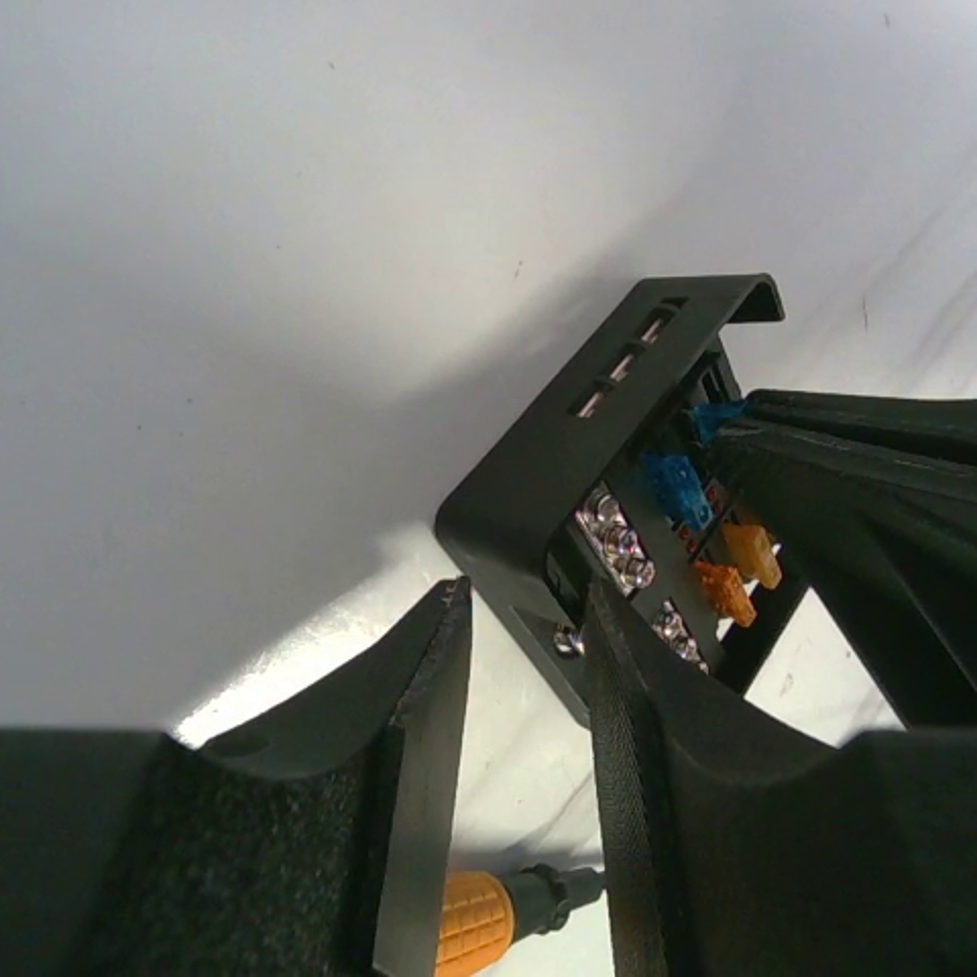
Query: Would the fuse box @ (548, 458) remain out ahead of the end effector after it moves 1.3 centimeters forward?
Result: Yes
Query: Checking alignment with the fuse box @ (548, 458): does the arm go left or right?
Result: Right
